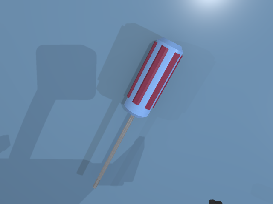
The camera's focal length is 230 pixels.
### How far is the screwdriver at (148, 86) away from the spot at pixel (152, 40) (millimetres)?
Close to 36mm.

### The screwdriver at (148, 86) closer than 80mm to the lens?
no

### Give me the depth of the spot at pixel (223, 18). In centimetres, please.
Depth: 16.1cm.

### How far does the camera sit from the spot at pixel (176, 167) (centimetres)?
Its depth is about 20.0cm.

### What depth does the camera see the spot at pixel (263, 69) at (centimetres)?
17.1cm from the camera.

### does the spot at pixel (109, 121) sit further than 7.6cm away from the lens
yes

